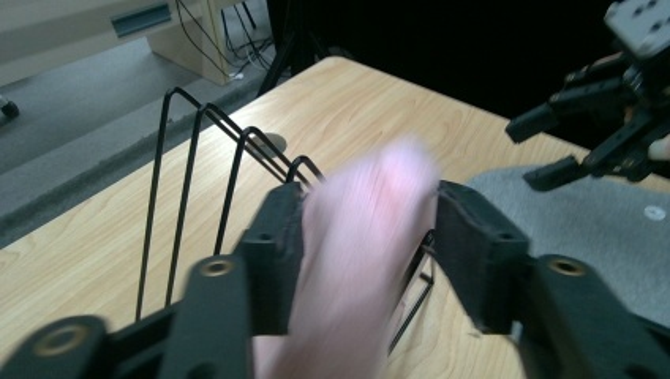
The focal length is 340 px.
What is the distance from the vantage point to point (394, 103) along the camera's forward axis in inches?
19.56

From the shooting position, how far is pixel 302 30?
1357mm

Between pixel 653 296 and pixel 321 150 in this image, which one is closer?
pixel 653 296

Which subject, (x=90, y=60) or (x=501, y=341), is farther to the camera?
(x=90, y=60)

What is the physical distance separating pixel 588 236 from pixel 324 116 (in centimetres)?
33.3

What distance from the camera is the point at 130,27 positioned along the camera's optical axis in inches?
46.28

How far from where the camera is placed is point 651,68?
0.763ft

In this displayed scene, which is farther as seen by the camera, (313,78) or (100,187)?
(100,187)

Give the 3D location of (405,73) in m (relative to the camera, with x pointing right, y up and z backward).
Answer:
(0.273, 0.456, -1.343)

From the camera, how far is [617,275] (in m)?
0.310

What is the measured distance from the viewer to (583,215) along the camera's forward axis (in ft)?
1.174

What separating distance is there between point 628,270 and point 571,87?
0.177 metres

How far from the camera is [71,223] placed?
336 millimetres

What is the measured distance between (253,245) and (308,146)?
361 mm

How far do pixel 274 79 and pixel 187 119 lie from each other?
0.398 m

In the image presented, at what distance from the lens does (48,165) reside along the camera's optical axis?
120.3 centimetres

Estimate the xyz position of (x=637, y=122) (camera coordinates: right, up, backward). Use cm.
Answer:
(22.8, 5.1, -25.7)
